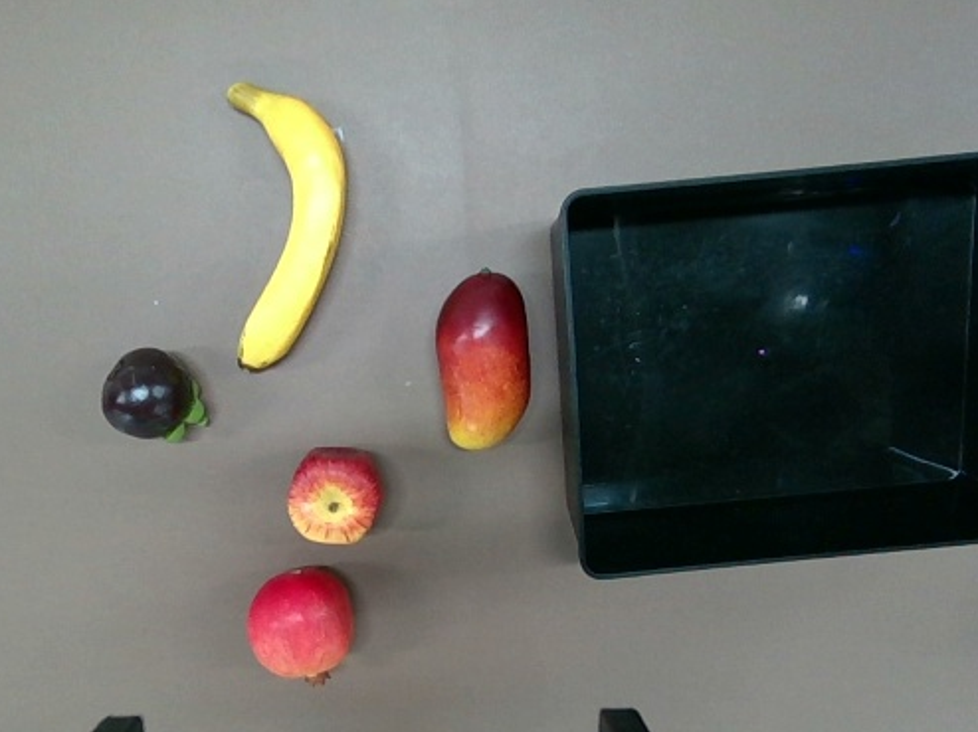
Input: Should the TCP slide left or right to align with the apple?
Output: Left
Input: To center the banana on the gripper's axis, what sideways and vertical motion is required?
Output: Left 7.5 cm, then up 17.5 cm
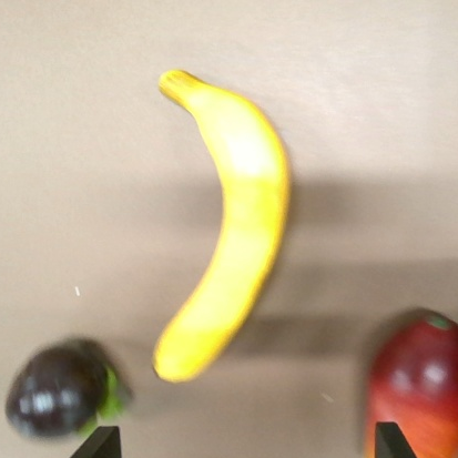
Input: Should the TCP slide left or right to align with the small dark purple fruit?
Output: Left
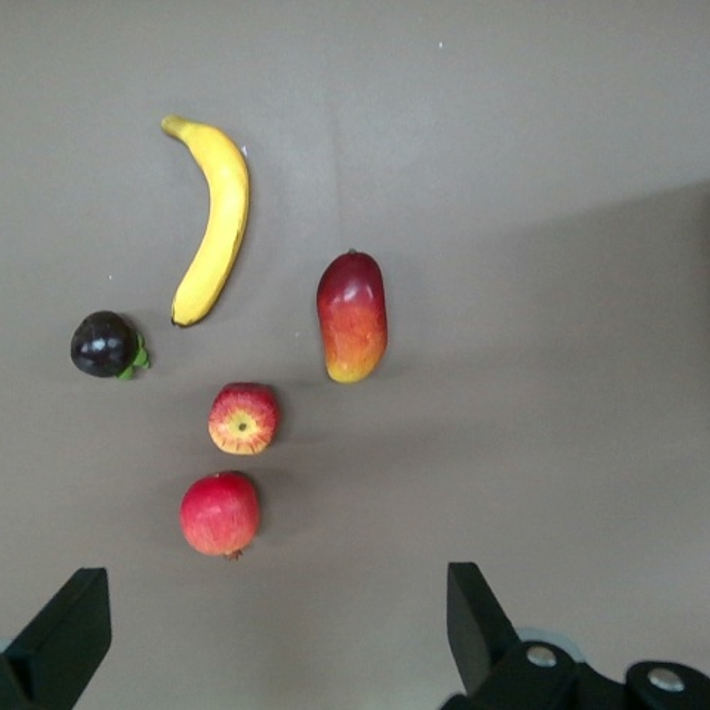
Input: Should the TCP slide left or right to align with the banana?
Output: Left
